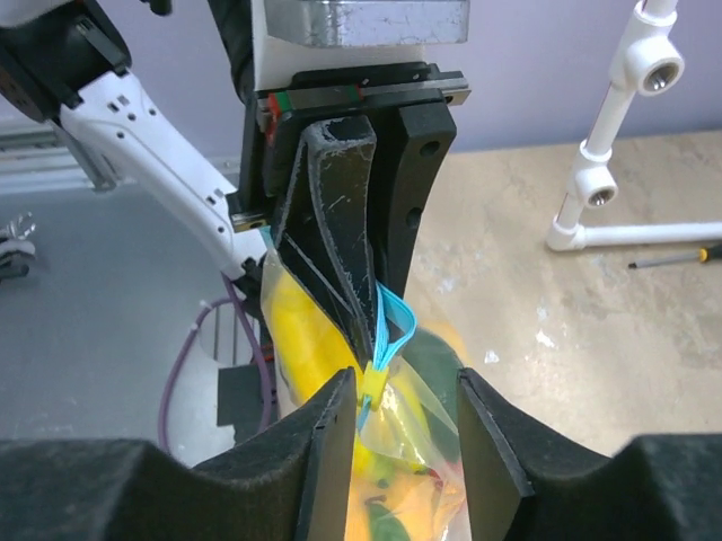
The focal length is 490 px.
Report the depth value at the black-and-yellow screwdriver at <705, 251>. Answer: 603 millimeters.
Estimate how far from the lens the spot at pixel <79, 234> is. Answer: 691 millimeters.
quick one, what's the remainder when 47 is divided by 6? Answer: remainder is 5
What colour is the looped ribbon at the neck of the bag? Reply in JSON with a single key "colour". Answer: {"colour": "light blue"}
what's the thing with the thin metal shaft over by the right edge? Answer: It's a screwdriver.
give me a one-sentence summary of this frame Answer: A robot arm's black gripper is at the neck of a clear bag of colourful items, with another gripper's jaws in the foreground.
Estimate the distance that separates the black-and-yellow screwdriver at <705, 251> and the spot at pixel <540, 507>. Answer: 702 millimeters.
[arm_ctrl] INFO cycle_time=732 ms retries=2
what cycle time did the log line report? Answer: The log line reported a cycle time of 732 ms.
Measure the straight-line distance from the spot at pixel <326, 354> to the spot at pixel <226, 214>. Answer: 236 millimeters.
